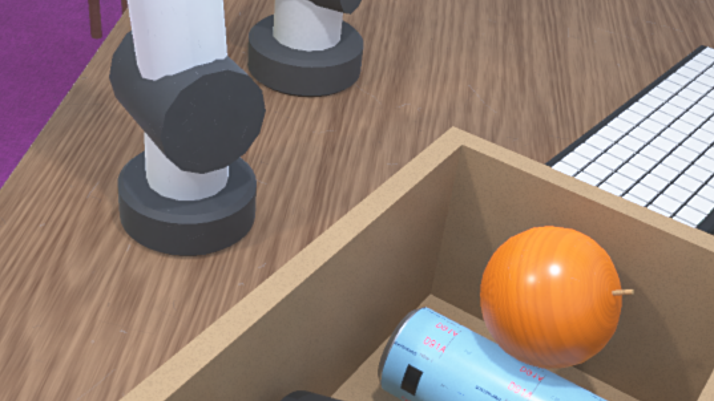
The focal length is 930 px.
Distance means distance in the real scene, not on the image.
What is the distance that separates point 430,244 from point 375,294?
0.204 ft

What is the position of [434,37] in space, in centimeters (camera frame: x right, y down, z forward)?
(7.4, -15.7, 91.3)

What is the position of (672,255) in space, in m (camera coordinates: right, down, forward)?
(0.166, 0.029, 0.496)

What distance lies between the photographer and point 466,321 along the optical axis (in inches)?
23.27

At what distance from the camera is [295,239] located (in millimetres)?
644

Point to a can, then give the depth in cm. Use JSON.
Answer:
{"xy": [505, 400], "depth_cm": 47.8}

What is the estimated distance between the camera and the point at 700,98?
2.747 ft

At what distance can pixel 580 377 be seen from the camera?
22.13 inches

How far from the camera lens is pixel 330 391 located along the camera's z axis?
1.719 feet

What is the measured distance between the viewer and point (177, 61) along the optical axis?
0.547m

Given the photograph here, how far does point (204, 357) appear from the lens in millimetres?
385

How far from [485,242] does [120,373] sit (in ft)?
0.755

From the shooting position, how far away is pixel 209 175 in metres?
0.606
